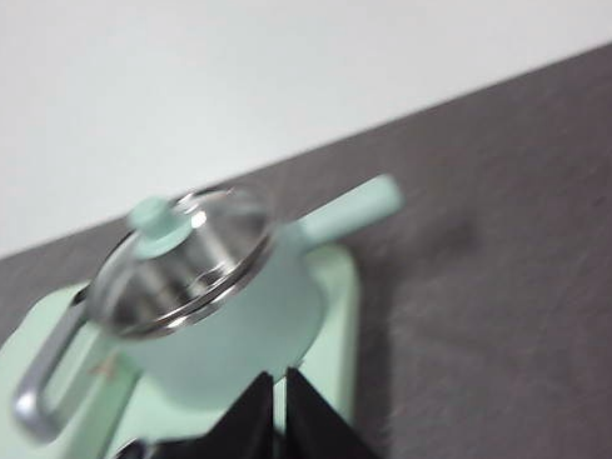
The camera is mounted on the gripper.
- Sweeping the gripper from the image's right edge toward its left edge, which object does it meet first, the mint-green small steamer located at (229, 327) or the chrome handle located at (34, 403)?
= the mint-green small steamer
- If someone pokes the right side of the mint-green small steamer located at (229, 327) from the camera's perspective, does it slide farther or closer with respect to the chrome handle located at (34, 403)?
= closer
